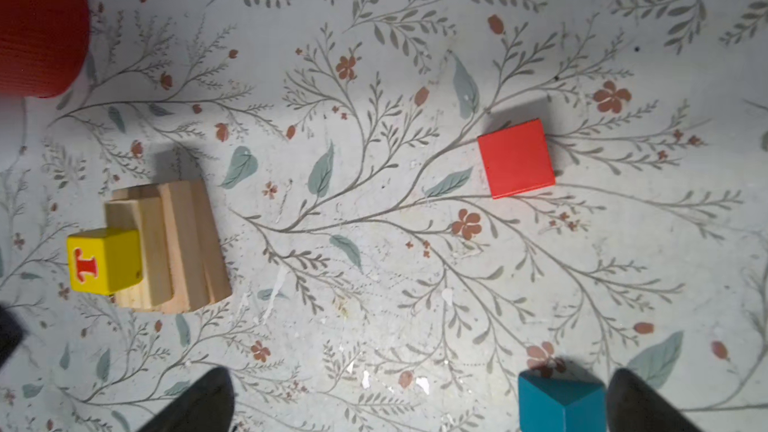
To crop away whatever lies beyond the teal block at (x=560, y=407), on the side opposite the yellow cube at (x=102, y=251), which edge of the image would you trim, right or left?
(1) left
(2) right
(2)
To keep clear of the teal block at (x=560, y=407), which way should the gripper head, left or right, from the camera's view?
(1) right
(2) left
(2)
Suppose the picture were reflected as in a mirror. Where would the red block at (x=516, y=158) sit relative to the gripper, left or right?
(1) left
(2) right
(1)
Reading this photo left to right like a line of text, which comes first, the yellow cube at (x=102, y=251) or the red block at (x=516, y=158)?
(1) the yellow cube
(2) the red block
(1)
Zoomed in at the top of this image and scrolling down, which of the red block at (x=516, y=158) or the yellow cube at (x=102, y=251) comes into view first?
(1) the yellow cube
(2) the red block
(2)
